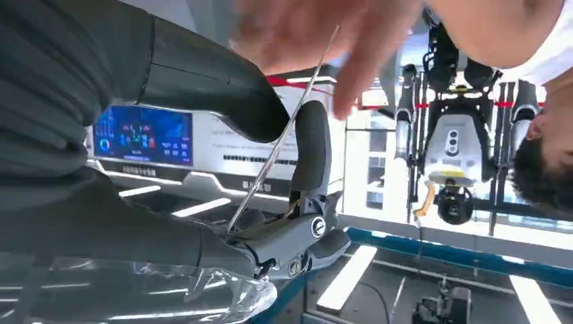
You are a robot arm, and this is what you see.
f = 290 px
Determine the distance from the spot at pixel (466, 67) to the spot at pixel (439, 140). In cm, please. Close to 41.7 centimetres.
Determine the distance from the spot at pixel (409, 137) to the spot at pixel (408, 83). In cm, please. Close to 33.9 centimetres.
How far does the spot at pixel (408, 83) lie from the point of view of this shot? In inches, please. Looks like 71.1 inches.
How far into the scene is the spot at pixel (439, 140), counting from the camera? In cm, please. 164.0 centimetres from the camera.
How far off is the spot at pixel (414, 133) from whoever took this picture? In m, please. It's 1.770 metres away.
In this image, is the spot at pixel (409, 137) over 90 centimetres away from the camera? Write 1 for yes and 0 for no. 1
